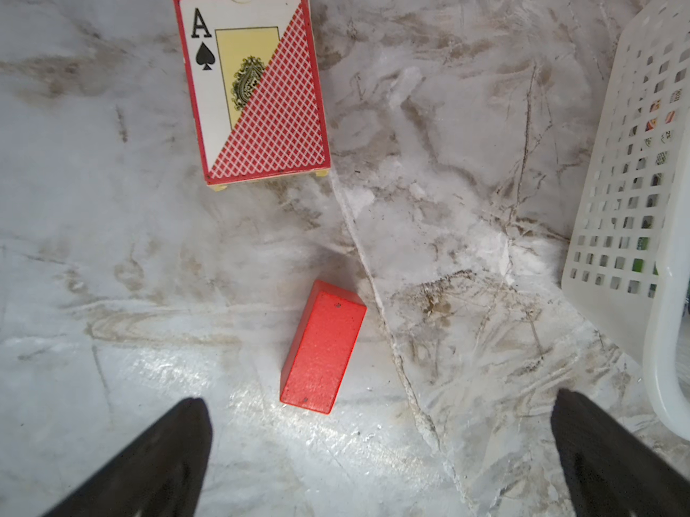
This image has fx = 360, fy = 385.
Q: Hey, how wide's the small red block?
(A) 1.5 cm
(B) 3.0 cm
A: B
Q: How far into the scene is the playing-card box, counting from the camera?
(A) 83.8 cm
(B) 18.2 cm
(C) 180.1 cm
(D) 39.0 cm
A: B
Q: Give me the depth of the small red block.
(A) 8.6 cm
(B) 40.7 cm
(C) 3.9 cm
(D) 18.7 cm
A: D
